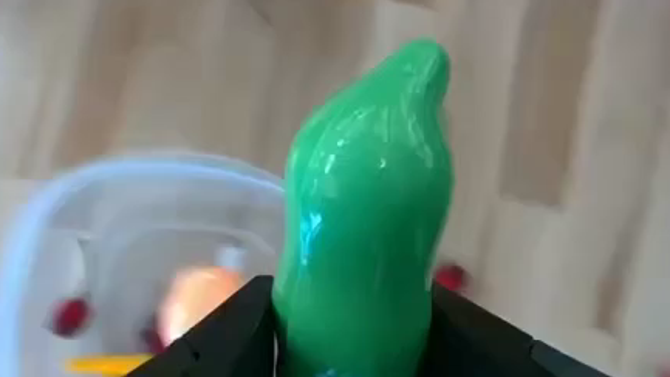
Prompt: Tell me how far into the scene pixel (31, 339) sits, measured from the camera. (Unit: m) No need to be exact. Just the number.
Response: 0.26

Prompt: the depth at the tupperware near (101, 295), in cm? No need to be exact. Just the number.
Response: 27

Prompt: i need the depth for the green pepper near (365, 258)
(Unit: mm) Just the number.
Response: 78

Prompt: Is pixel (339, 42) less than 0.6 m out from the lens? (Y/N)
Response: Y.

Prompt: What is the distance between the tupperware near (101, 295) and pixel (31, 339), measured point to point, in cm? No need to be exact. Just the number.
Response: 5

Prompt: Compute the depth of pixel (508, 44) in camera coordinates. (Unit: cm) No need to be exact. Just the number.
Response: 30

